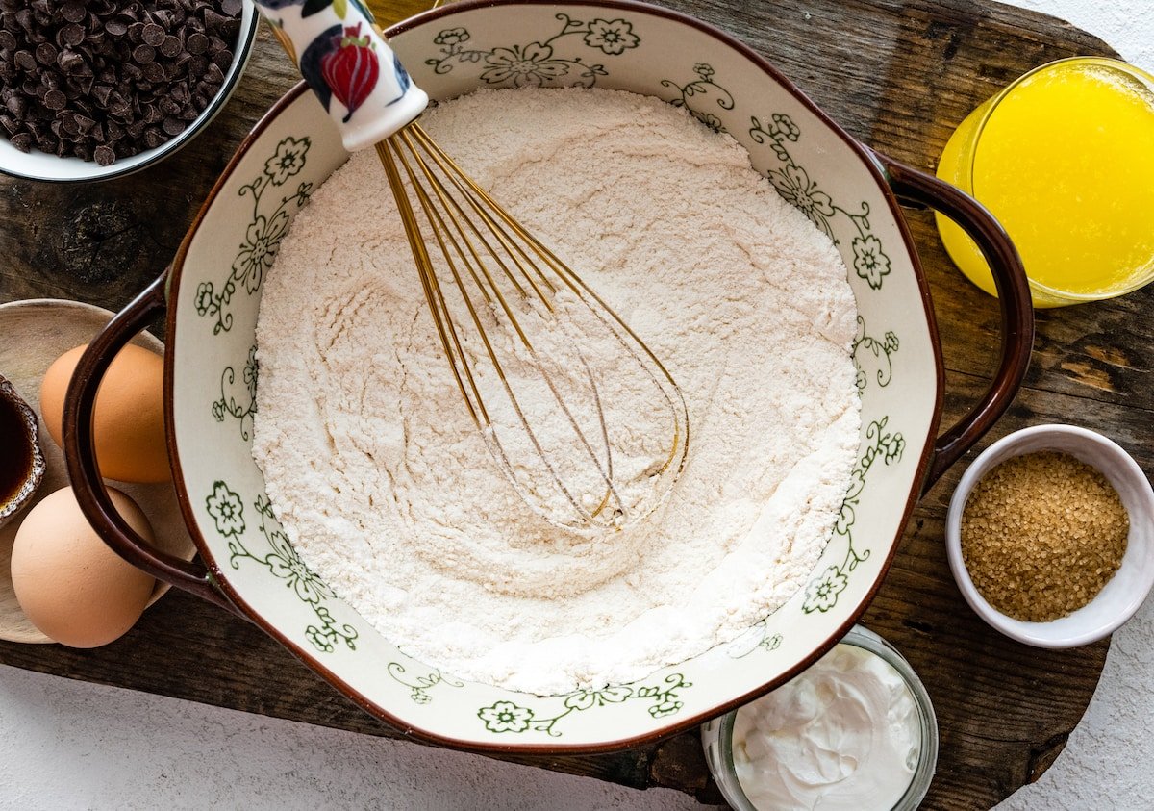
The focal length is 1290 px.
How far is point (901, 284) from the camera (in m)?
0.40
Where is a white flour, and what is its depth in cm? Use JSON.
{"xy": [443, 482], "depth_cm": 43.6}
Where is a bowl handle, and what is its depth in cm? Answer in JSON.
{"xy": [87, 453], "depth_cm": 37.0}
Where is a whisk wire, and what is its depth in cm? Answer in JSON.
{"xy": [489, 300], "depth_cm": 43.0}
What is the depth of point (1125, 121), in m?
0.43
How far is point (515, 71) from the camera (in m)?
0.42
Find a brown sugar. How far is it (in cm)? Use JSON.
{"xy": [1042, 535], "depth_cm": 43.4}
